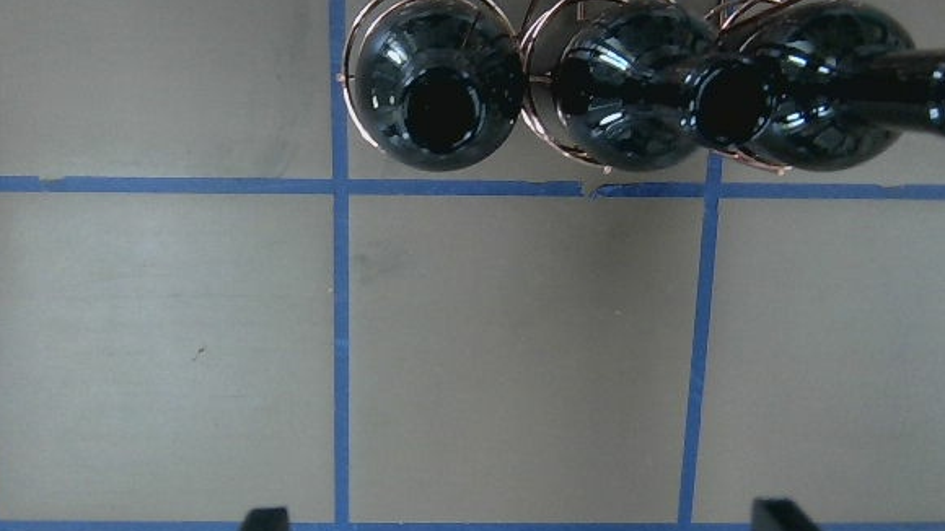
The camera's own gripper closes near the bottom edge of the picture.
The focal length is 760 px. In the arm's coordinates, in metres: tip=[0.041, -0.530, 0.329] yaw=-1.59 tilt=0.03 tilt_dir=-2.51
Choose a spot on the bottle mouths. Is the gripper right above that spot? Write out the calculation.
Bottle mouths: pixel (445, 111)
Where the gripper would land: (471, 262)
Offset right in the picture: about -0.013 m
Offset up in the picture: about 0.088 m
Picture right, in the arm's axes = (cos(yaw), sin(yaw)) = (cos(-1.59), sin(-1.59)) = (-0.019, -1.000)
Picture up, in the arm's axes = (-sin(yaw), cos(yaw)) = (1.000, -0.019)
Move = offset right * picture right + offset up * picture up = -0.013 * (-0.019, -1.000) + 0.088 * (1.000, -0.019) = (0.088, 0.011) m
New position = tip + move = (0.041, -0.530) + (0.088, 0.011) = (0.129, -0.519) m
Distance to move = sqrt(0.088^2 + 0.011^2) = 0.089 m
Lined up (within 0.02 m)? 0.089 >= 0.02, so no
